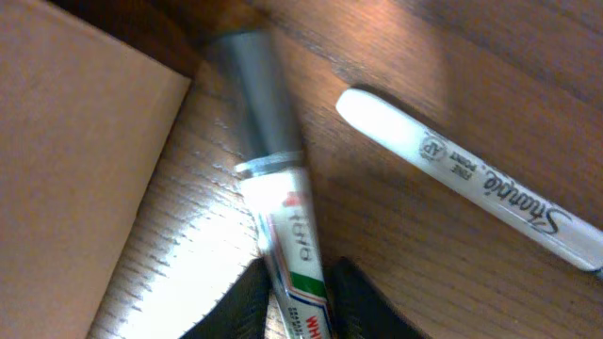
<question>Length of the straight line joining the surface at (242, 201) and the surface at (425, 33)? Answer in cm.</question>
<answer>As the crow flies, the surface at (242, 201) to the surface at (425, 33) is 7.4 cm.</answer>
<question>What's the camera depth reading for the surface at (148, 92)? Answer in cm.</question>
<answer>In this image, the depth of the surface at (148, 92) is roughly 7.1 cm.</answer>
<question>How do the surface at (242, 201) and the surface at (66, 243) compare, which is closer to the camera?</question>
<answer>The nearer to the camera, of the surface at (242, 201) and the surface at (66, 243), is the surface at (66, 243).</answer>
